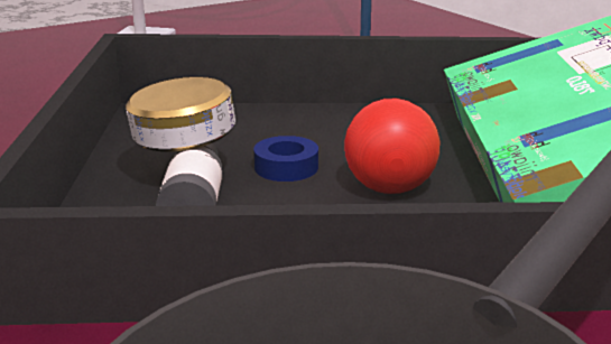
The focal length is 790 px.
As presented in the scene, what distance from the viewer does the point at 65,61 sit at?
1.003 meters

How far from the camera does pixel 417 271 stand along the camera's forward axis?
0.349 metres

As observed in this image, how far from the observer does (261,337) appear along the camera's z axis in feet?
1.183

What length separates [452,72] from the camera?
0.789 m

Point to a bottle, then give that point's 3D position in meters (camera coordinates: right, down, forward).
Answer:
[192, 178], at (-0.083, 0.005, 0.597)

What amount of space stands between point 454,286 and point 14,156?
34.6 cm

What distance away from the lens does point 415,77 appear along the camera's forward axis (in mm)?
850

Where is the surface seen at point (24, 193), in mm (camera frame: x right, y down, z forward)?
(-193, 14, 568)

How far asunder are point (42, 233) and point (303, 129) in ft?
1.157

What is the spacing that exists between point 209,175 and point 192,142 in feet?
0.123

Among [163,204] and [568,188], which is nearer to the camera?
[568,188]

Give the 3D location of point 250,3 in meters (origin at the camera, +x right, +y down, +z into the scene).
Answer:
(-0.088, -0.271, 1.285)

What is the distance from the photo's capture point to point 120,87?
85.5 centimetres

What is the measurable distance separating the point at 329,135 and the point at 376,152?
16.3 centimetres

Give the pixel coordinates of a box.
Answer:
(585, 108)

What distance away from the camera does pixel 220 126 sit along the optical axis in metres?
0.647

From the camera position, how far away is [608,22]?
0.764 m

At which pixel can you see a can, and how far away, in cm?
(181, 114), 62.7 cm
